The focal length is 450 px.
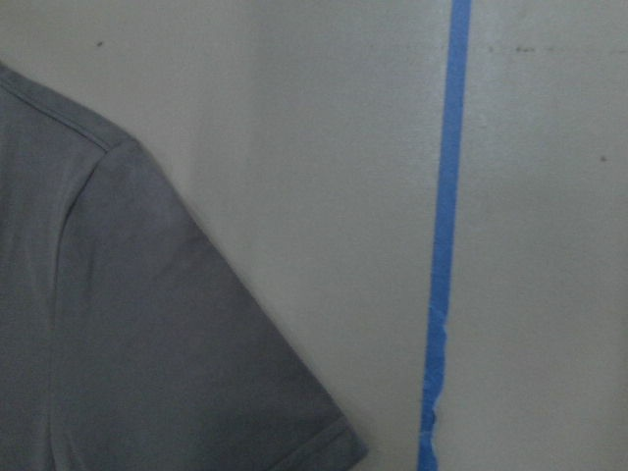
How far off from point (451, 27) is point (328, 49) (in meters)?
0.069

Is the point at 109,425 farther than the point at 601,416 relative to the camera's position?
Yes

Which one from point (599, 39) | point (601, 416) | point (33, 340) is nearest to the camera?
point (601, 416)

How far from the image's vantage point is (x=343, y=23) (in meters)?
0.260

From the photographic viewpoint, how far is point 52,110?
0.917 ft

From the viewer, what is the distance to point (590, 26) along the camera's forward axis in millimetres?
240

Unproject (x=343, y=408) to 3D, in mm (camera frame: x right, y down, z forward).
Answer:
(15, 91, 235)

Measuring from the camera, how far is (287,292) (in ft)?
0.808

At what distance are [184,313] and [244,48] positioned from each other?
0.157 m

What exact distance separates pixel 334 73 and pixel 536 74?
108mm

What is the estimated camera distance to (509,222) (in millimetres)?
234

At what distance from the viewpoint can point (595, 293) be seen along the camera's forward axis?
0.224 meters

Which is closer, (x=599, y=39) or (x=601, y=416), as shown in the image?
(x=601, y=416)

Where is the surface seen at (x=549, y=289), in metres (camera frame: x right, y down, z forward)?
(0.117, 0.028, 0.228)

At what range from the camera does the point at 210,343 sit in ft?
0.818

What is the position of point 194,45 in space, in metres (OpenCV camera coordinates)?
(-0.072, -0.113, 0.272)

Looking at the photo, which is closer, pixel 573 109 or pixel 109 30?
pixel 573 109

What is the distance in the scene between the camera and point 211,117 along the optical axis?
265 millimetres

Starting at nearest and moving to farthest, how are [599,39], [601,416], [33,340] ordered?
[601,416]
[599,39]
[33,340]

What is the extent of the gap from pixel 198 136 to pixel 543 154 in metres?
0.189

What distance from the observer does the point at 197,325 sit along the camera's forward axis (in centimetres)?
25.2

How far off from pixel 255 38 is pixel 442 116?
0.385 ft

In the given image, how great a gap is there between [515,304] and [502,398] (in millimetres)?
47
